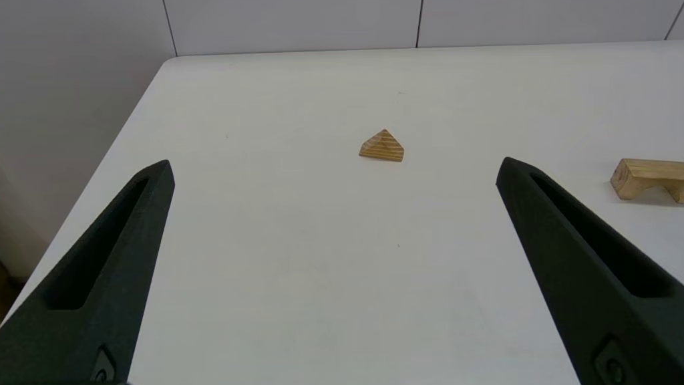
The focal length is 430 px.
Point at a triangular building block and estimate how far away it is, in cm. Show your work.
Pixel: (382, 146)
Edge pixels: (364, 141), (403, 147)
Size in pixels = sqrt((403 - 364)^2 + (147 - 141)^2) = 39 px
Physical size ≈ 4.3 cm
Depth = focal length * physical size / size in pixels = 430 * 4.3 / 39 = 47.4 cm
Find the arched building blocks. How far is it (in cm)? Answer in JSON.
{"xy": [656, 179], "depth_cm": 39.4}
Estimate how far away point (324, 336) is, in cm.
31.8
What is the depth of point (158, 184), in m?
0.106
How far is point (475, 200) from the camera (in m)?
0.423
